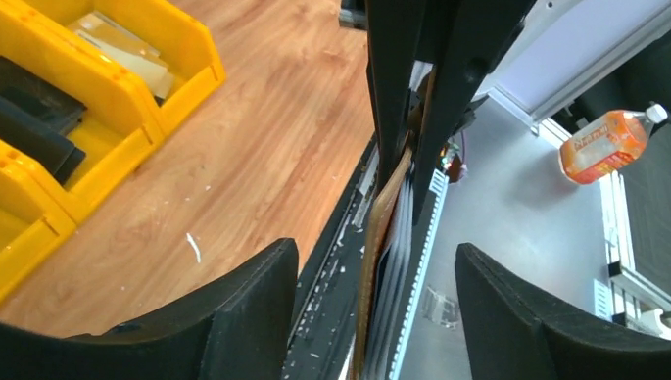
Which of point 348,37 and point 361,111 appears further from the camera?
point 348,37

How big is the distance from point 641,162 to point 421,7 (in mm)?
3949

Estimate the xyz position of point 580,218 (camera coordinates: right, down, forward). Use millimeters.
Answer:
(487, 58, 798)

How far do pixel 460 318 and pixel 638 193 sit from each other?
3.57 metres

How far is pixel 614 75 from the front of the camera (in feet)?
8.13

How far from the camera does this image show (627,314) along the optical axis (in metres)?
0.71

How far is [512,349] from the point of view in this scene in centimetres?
6.9

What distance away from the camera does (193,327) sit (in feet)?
0.23

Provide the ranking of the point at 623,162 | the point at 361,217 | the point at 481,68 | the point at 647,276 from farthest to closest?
the point at 647,276 > the point at 623,162 > the point at 361,217 > the point at 481,68

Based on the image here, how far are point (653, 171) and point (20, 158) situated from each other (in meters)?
4.06

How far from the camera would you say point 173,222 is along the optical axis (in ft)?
1.47

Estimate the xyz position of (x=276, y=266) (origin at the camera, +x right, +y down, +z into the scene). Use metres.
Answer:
(-0.015, 0.020, 0.114)

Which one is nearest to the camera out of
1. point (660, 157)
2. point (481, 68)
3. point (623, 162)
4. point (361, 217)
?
point (481, 68)

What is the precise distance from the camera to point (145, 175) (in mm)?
460

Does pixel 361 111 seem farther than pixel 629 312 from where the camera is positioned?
No

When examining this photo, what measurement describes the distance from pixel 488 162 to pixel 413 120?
63.3cm

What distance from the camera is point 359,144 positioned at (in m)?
0.62

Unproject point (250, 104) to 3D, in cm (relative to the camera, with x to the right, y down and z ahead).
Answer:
(-11.0, -11.3, 56.6)

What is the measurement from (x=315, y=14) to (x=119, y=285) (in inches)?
20.66

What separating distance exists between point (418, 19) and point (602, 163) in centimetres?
81.5

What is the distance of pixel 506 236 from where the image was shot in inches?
26.52

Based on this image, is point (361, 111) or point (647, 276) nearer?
point (361, 111)

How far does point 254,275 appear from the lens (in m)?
0.10
